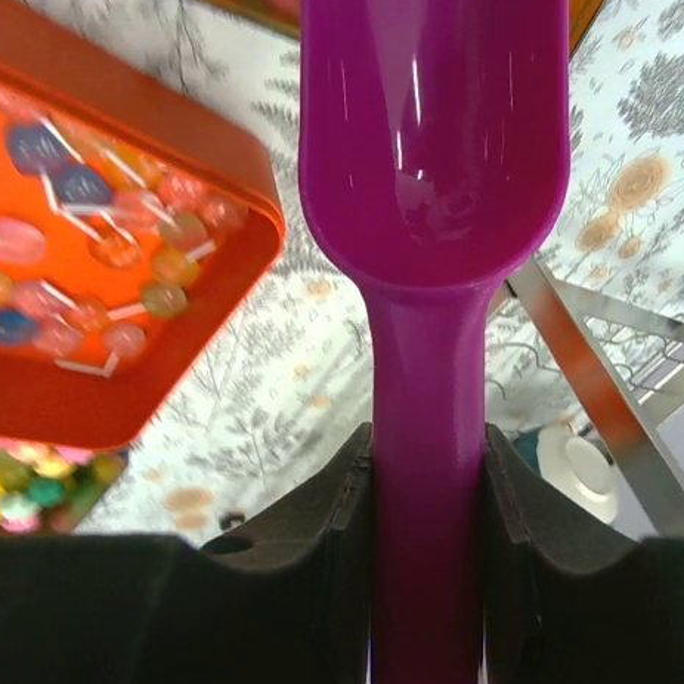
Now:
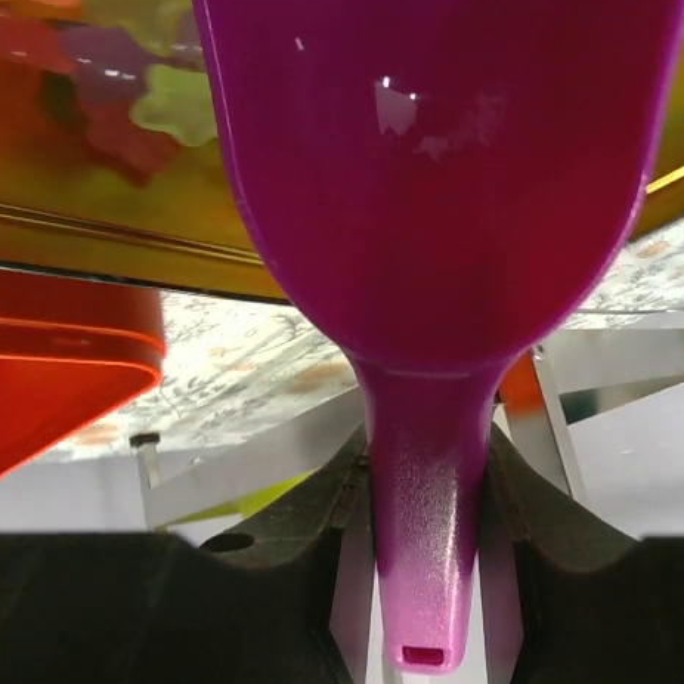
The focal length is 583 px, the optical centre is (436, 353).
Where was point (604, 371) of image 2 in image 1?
[605, 314]
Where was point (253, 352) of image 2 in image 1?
[328, 377]
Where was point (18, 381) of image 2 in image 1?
[168, 347]
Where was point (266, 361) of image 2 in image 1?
[339, 392]
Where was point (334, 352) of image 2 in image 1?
hidden
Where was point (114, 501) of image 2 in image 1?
hidden
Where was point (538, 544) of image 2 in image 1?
on the gripper
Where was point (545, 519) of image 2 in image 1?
on the gripper
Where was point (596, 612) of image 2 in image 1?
on the gripper
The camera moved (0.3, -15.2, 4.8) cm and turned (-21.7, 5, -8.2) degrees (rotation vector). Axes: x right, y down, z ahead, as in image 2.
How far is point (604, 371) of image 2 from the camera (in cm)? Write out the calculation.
Match in image 1: (605, 314)
Lens distortion: small
Without the rotation = (605, 314) rotated by (21.7, -5, 8.2) degrees = (585, 103)
Shift in y = 103 − 371 = -268 px
Pixels from centre = 103 − 353 = -250 px
Depth = (focal length × move down − pixels from centre × move ahead) / shift = (583 × (-15.2) − (-250) × 4.8) / (-268) = (-8861.6 − (-1200)) / (-268) = -7661.6 / (-268) = 28.6 cm
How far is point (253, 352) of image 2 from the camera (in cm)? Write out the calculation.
Match in image 1: (328, 377)
Lens distortion: small
Without the rotation = (328, 377) rotated by (21.7, -5, 8.2) degrees = (279, 125)
Shift in y = 125 − 352 = -227 px
Pixels from centre = 125 − 353 = -228 px
Depth = (focal length × move down − pixels from centre × move ahead) / shift = (583 × (-15.2) − (-228) × 4.8) / (-227) = (-8861.6 − (-1094.4)) / (-227) = -7767.2 / (-227) = 34.2 cm
